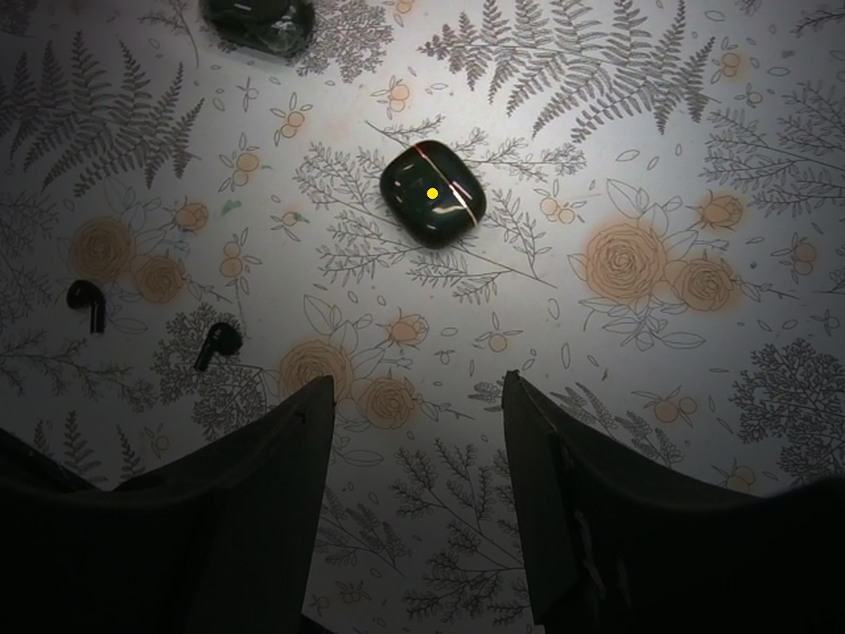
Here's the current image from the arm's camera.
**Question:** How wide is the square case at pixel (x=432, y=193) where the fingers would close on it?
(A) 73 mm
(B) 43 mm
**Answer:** B

